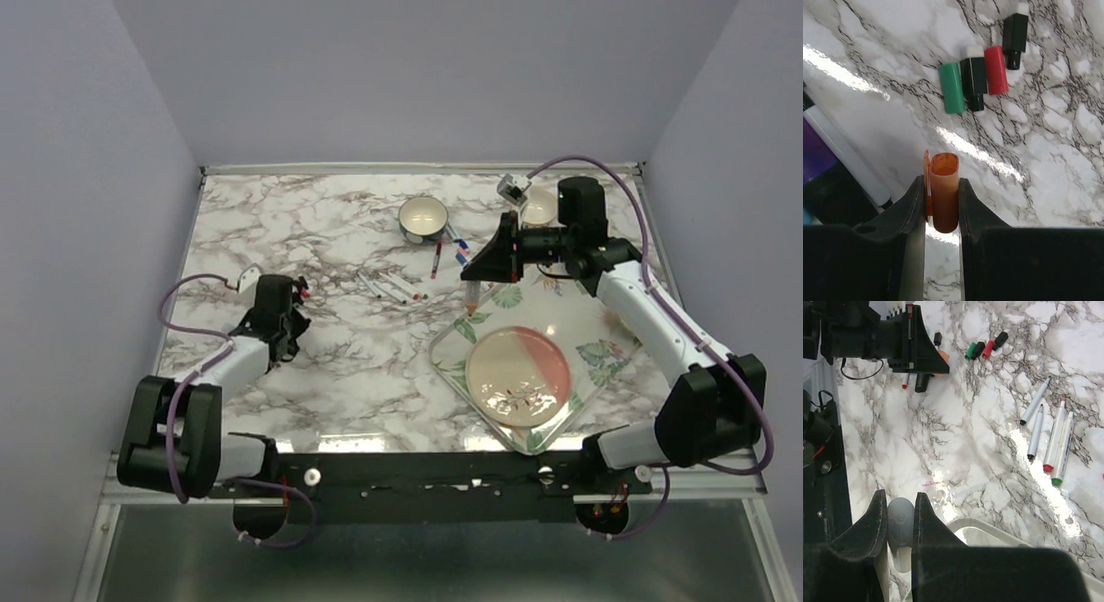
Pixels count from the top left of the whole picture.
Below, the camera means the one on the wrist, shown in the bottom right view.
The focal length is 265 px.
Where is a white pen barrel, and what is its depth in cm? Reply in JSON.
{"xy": [900, 537], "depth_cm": 11.5}
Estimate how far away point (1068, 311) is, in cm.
42.3
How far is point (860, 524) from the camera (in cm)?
9.7
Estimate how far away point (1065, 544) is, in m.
0.310
